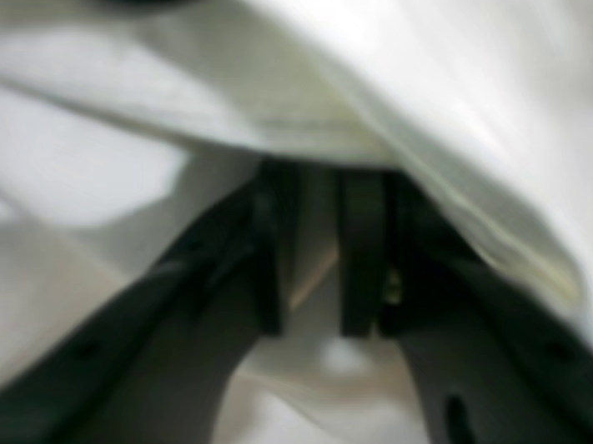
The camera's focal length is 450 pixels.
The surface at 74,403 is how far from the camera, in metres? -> 0.054m.
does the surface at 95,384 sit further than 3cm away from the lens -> Yes.
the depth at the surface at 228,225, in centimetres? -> 9.0cm.
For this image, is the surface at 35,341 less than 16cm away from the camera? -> Yes.
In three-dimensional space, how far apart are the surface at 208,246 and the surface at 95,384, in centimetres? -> 3.2cm.
